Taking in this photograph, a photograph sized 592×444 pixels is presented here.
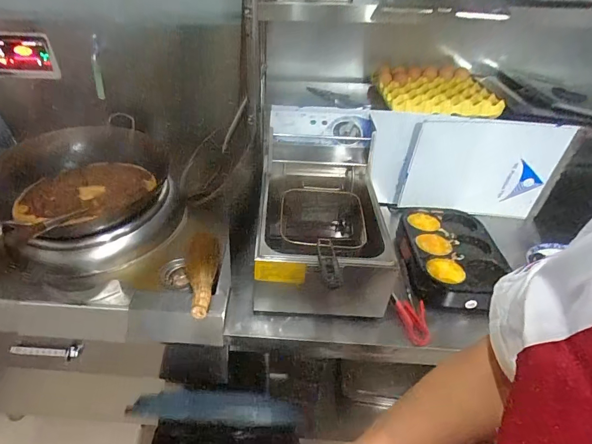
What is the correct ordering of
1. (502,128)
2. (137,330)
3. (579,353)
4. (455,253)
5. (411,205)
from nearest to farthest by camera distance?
(579,353) → (137,330) → (455,253) → (502,128) → (411,205)

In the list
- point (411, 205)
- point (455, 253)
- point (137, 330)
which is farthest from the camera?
point (411, 205)

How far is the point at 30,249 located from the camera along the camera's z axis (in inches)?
36.00

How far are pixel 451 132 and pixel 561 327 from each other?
0.90 meters

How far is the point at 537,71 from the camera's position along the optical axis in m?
1.24

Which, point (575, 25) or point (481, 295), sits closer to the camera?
point (481, 295)

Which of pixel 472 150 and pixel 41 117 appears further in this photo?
pixel 41 117

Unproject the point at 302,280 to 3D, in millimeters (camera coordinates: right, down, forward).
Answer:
(11, 119, 771)

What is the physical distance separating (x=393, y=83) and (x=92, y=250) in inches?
40.18

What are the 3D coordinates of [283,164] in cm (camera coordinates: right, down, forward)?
(-3.6, -15.2, 100.6)

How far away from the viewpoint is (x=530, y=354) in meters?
0.27

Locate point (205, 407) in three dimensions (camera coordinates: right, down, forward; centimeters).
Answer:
(-18.4, 37.6, 75.3)

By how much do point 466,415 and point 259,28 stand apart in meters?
0.95

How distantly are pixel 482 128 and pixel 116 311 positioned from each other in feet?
3.39

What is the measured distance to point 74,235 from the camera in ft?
3.14

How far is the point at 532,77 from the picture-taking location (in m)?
1.25

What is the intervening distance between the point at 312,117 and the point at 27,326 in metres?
0.89

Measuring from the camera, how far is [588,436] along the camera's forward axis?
0.25 meters

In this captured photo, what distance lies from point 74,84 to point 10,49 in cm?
19.9

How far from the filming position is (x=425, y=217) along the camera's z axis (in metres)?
1.08

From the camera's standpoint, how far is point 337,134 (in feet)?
3.33

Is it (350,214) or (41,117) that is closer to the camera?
(350,214)

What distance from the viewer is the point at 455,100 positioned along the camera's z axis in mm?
1107
